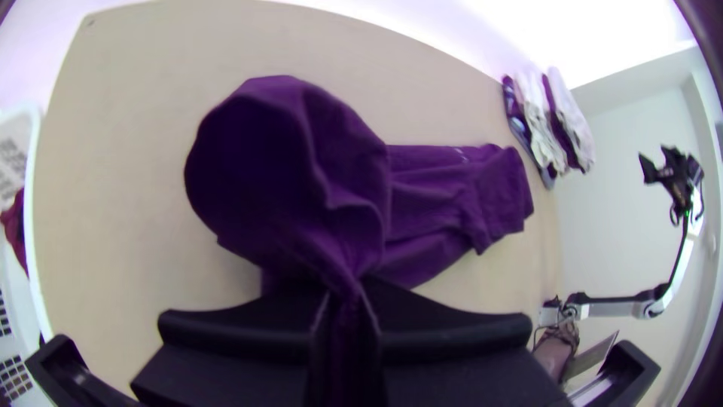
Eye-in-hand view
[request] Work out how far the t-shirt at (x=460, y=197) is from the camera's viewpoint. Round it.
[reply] 33 cm
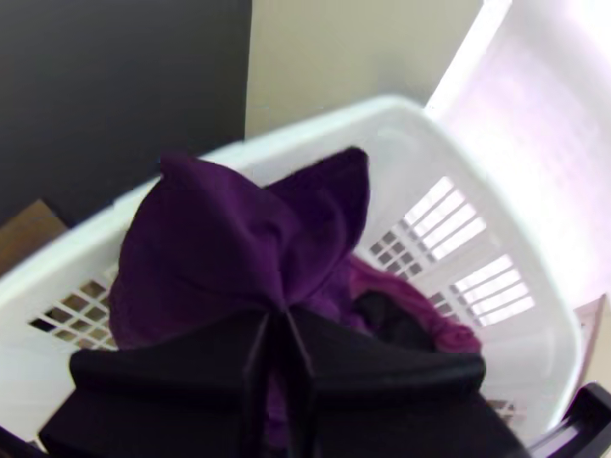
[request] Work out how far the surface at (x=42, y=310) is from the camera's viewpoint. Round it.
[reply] 15 cm
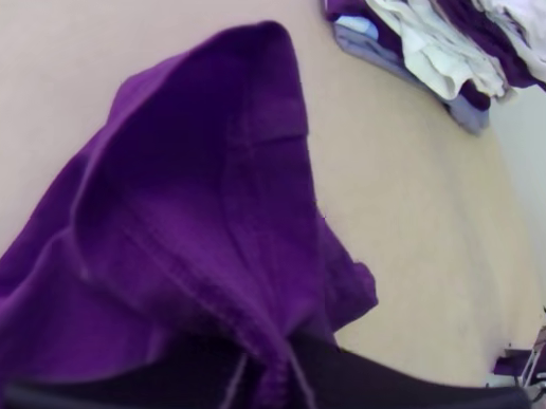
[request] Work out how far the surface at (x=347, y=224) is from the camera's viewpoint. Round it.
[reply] 33 cm
